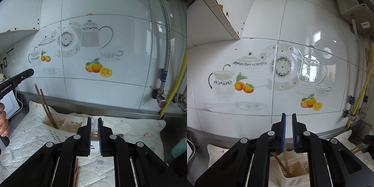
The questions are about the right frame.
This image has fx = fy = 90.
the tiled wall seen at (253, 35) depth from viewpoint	22.6 cm
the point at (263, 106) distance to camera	28.5 cm
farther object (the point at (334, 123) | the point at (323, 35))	the point at (334, 123)
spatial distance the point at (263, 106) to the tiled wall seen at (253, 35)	23.1 cm
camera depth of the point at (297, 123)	9.5 cm
